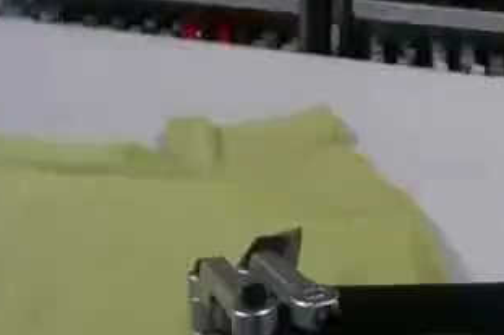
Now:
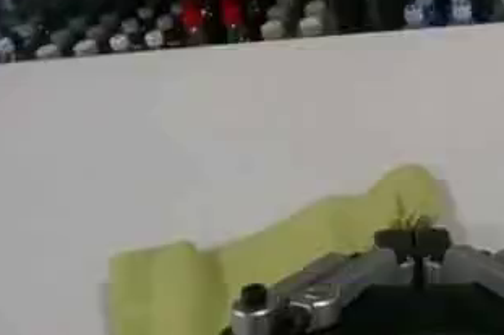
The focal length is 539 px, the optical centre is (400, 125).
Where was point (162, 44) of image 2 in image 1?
hidden
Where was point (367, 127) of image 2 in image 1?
[308, 98]
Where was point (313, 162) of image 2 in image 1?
[276, 107]
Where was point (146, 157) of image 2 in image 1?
[183, 90]
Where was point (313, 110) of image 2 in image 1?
[280, 86]
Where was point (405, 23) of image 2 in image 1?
hidden
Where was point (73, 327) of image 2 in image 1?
[148, 145]
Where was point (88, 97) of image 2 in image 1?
[145, 56]
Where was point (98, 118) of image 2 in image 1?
[152, 68]
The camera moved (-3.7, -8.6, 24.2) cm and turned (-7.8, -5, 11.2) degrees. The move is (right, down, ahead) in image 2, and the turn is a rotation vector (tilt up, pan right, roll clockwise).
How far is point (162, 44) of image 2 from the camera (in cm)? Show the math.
Same point in image 1: hidden, so can't triangulate
Estimated depth ≈ 98.6 cm
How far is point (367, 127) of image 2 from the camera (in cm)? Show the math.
Same point in image 1: (308, 98)
Lens distortion: small
With the camera's turn undone = (308, 98) rotated by (7.8, 5, -11.2) degrees = (344, 39)
Disparity in y = 39 − 127 = -88 px
Pixels from centre = 39 − 125 = -86 px
Depth = (focal length × move down − pixels from centre × move ahead) ÷ disparity = (539 × (-8.6) − (-86) × 24.2) ÷ (-88) = (-4635.4 − (-2081.2)) ÷ (-88) = -2554.2 ÷ (-88) = 29.0 cm
